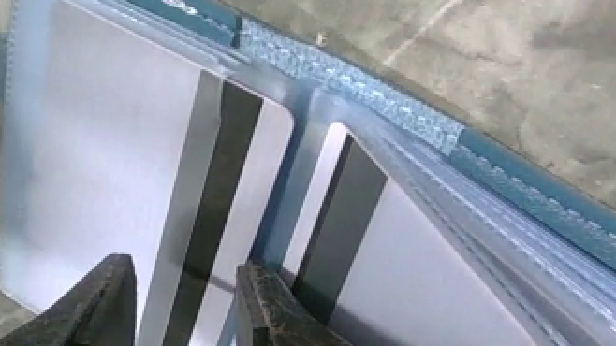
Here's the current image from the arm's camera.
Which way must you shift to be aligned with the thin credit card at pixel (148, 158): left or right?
Left.
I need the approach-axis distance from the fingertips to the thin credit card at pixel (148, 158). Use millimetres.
20 mm.
